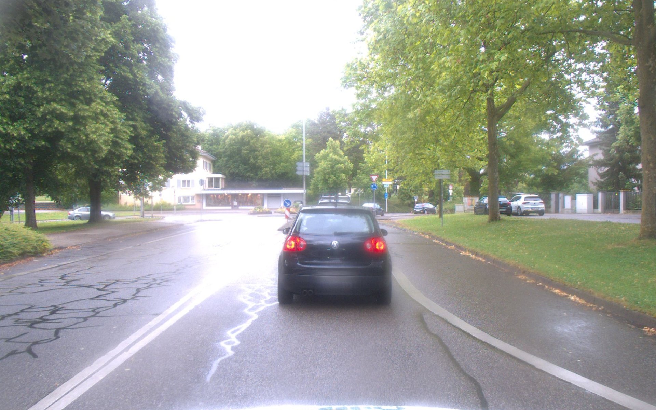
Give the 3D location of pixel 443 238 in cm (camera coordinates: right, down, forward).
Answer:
(457, 148, 2285)

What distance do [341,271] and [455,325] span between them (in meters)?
1.68

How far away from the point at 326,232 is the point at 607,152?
1654 inches

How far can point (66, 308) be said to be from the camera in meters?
8.36

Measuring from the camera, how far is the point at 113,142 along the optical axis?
1180 inches

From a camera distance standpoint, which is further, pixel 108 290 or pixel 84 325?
pixel 108 290

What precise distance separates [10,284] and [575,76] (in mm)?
22702

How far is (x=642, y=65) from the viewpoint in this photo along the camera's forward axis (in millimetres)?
14438

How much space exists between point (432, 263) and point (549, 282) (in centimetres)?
386

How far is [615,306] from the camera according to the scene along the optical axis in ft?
27.8

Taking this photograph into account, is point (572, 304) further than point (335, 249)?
Yes

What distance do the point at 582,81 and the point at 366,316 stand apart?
2473 cm

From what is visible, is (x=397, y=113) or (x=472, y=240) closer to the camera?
(x=472, y=240)

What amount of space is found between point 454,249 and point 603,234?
15.5 feet

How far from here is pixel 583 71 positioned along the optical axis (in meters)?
22.6

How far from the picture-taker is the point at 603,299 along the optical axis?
29.0ft

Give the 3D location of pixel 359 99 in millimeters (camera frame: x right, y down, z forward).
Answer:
(1246, -4627, 26307)

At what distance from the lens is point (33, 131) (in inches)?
1008

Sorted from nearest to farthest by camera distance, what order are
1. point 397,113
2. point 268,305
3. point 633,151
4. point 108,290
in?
point 268,305
point 108,290
point 397,113
point 633,151

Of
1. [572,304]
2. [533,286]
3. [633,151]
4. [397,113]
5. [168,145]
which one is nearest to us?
[572,304]

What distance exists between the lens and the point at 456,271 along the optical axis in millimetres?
12916

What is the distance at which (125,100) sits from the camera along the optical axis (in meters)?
34.1

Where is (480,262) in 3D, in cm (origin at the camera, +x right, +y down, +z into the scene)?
(404, 159, 1512)
